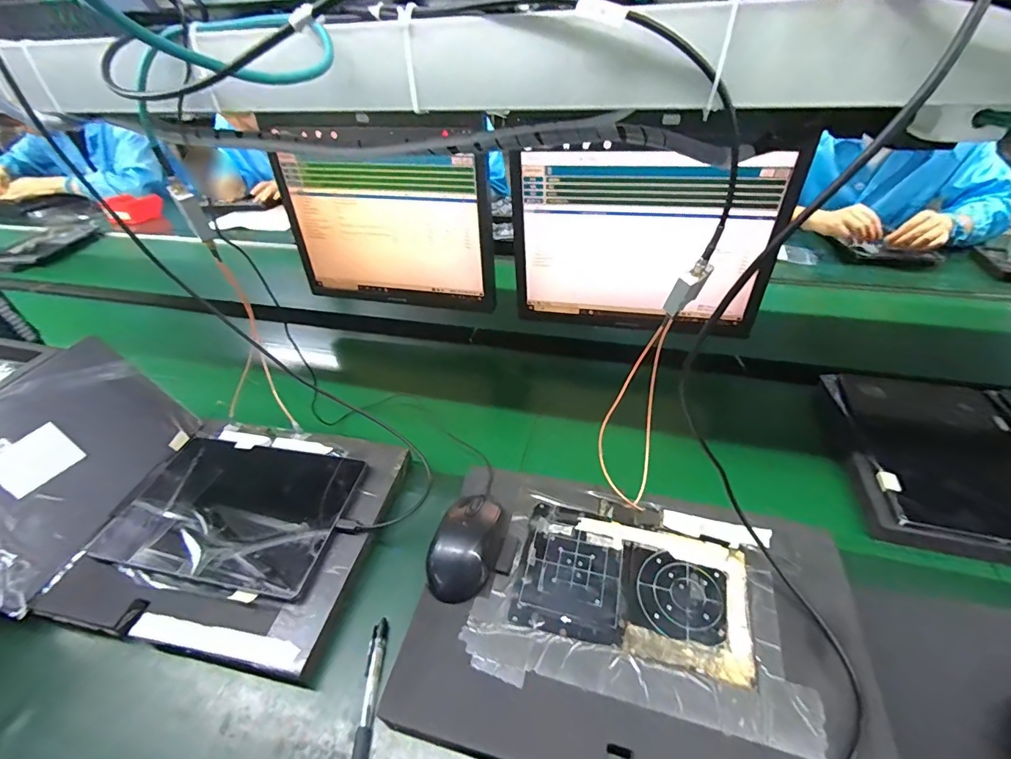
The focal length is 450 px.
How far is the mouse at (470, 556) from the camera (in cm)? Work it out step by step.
Edges: (482, 495), (446, 603)
Real span ~ 11.6 cm
Apparent span = sqrt((482 - 446)**2 + (603 - 495)**2) = 114 px
Distance from the camera = focal length * real span / apparent span = 450 * 11.6 / 114 = 45.8 cm
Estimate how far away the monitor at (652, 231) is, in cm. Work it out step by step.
Edges: (509, 161), (815, 147)
Real span ~ 46.5 cm
Apparent span = sqrt((815 - 509)**2 + (161 - 147)**2) = 306 px
Distance from the camera = focal length * real span / apparent span = 450 * 46.5 / 306 = 68.4 cm
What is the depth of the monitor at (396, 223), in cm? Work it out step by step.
Edges: (292, 228), (490, 228)
Real span ~ 34.7 cm
Apparent span = 490 - 292 = 198 px
Distance from the camera = focal length * real span / apparent span = 450 * 34.7 / 198 = 78.9 cm
